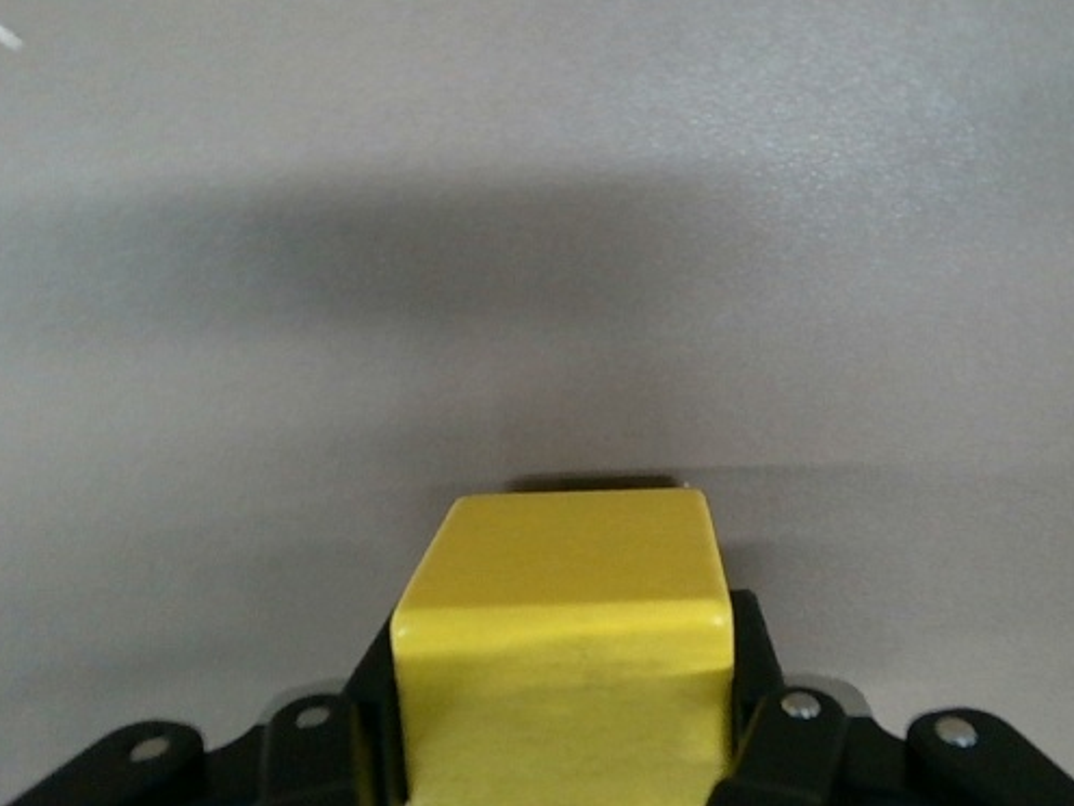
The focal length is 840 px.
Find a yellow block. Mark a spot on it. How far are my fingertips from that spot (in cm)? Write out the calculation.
Where the fingertips would meet: at (578, 631), depth: about 16.4 cm
Yellow block: at (564, 627), depth: about 12.4 cm
Ahead = object depth - fingertip depth = 12.4 - 16.4 = -4.0 cm
Right of the fingertips: about 0.0 cm
Down from the fingertips: about -1.5 cm
Distance = sqrt(ahead^2 + right^2 + down^2) = sqrt((-4.0)^2 + 0.0^2 + (-1.5)^2) = 4.3 cm
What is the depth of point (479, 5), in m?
0.161
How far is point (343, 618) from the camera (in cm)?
18.0
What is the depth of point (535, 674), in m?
0.124
